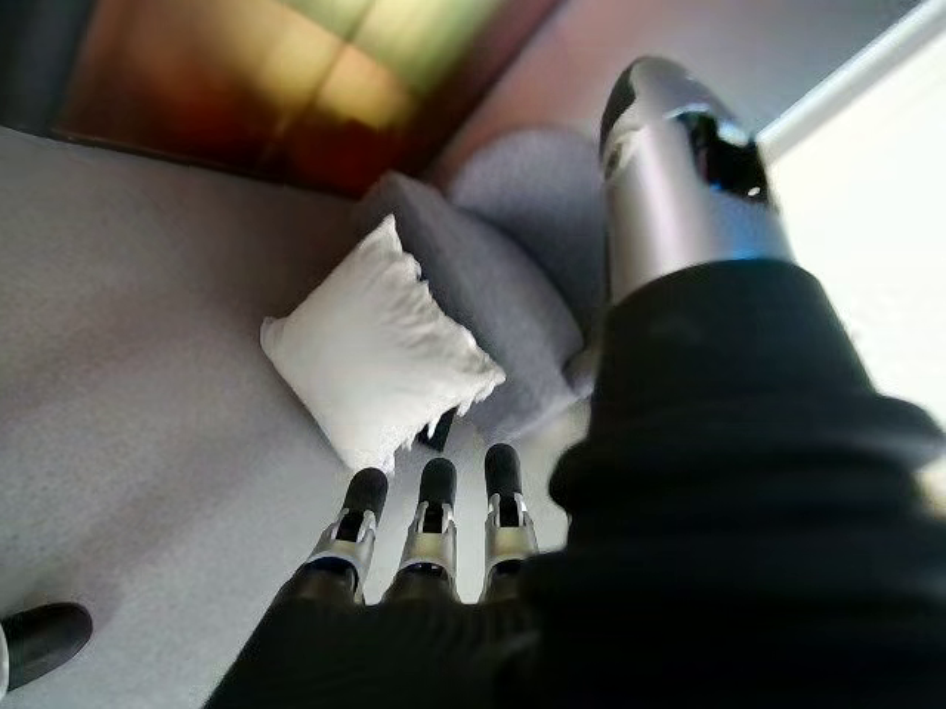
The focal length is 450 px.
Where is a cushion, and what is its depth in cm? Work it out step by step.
Location: (370, 353)
Endpoints: (325, 280), (430, 424)
Size in the image = sqrt((430 - 325)^2 + (424 - 280)^2) = 178 px
Actual size ≈ 34.4 cm
Depth = focal length * actual size / size in the image = 450 * 34.4 / 178 = 87.0 cm
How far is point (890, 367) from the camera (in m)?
1.869
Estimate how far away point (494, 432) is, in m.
0.903
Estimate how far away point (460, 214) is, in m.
1.110
